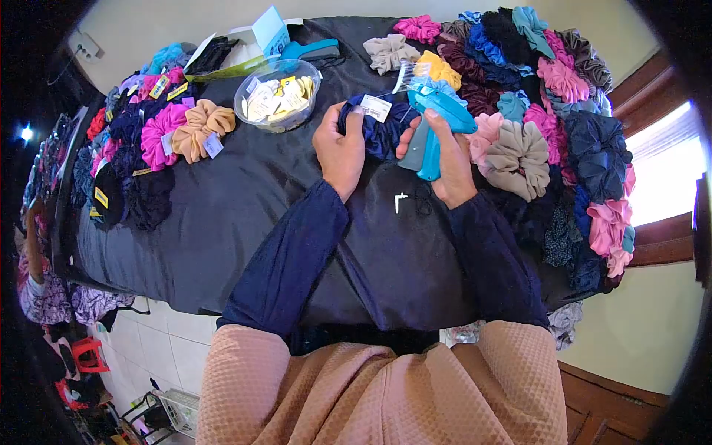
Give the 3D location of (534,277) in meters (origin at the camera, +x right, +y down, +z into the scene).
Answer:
(0.248, 0.069, 0.254)

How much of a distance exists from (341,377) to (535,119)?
1.563 feet

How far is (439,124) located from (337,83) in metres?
0.223

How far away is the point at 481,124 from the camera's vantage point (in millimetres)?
316

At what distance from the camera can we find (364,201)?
0.329 meters

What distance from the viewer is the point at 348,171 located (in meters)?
0.270

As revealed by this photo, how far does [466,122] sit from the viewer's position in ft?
0.828

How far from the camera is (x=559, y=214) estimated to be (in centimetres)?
30.1

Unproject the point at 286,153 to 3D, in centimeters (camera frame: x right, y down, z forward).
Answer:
(-12.0, -12.1, 33.4)

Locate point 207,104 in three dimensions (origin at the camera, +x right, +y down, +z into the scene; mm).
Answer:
(-294, -237, 309)

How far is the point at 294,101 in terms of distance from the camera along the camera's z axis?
31.0 centimetres

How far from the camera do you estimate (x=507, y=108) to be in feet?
0.967

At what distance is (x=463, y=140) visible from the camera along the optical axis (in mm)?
280

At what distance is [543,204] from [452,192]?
198 millimetres

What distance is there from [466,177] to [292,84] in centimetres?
31.1

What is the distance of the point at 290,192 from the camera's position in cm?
32.2

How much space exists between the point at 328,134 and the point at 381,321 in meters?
0.262
